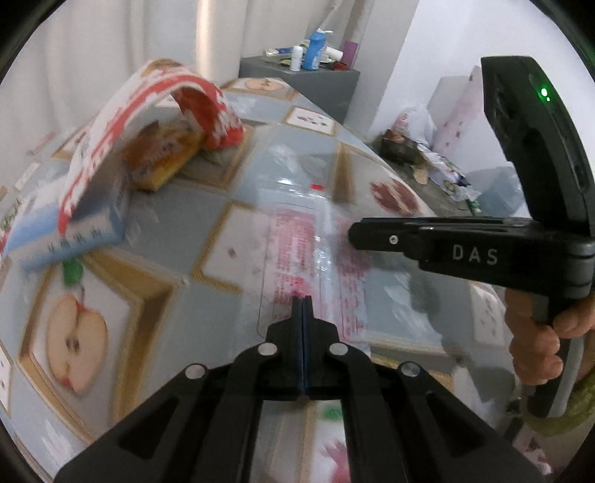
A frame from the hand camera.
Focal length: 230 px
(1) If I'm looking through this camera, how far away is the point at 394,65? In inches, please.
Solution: Roughly 32.4 in
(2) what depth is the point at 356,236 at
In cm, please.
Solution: Roughly 15.3 cm
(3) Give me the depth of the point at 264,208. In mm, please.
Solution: Roughly 172 mm
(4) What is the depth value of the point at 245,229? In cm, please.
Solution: Roughly 15.9 cm
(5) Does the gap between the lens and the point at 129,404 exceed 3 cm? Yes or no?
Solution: Yes
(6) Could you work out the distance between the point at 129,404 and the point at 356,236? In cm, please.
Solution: Roughly 18.1 cm
